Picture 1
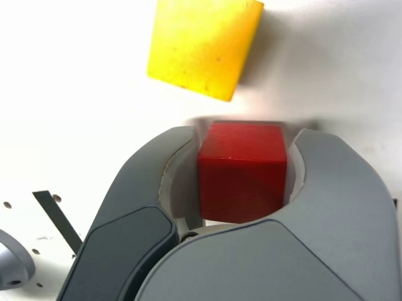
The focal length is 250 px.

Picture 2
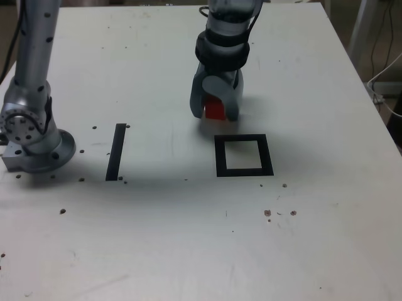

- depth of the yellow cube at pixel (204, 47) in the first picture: 4 inches
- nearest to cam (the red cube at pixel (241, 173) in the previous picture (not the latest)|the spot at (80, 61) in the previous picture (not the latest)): the red cube at pixel (241, 173) in the previous picture (not the latest)
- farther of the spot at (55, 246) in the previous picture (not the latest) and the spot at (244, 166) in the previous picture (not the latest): the spot at (55, 246) in the previous picture (not the latest)
